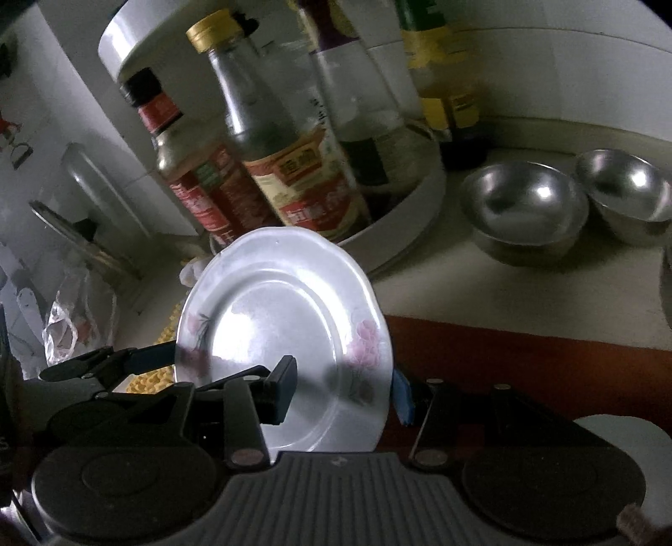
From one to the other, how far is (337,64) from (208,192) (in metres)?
0.145

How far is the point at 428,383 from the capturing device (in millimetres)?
98

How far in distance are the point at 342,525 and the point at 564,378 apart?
0.650 feet

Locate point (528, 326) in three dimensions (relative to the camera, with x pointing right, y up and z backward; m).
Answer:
(0.145, -0.027, -0.201)

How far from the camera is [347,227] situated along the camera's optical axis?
0.254m

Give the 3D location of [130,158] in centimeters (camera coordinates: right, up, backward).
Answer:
(-28.3, 18.1, -33.9)

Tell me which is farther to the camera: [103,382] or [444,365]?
[444,365]

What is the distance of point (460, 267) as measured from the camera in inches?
10.33

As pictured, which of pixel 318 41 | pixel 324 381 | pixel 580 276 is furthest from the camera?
pixel 580 276

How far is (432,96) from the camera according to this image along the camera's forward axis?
28.6 centimetres

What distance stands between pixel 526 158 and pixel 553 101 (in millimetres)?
91

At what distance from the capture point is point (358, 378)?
0.132 m

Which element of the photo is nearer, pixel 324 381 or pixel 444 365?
pixel 324 381

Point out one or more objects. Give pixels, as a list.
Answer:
- glass pot lid [84,244]

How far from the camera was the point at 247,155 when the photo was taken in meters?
0.199

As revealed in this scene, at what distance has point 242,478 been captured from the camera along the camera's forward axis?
0.049 meters

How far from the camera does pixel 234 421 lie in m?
0.070

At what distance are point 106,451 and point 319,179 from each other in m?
0.209
